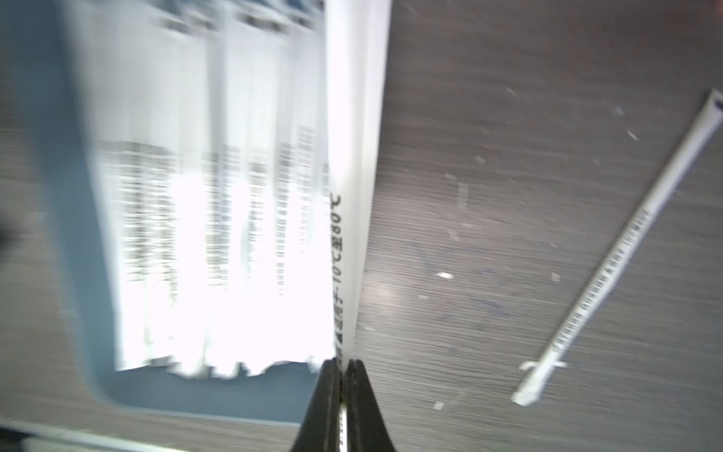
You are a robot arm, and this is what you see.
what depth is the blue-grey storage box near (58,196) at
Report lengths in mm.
Estimated at 151 mm.

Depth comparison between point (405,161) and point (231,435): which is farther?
Point (231,435) is further away.

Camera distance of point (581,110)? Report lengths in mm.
Close to 154 mm.

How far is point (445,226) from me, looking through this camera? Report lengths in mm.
I'd say 177 mm.

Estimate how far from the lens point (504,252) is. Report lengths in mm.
The depth is 180 mm.

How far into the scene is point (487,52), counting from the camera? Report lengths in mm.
150 mm, roughly.

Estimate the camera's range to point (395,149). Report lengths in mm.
That's 166 mm.

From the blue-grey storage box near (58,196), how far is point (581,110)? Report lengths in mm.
I'd say 320 mm.

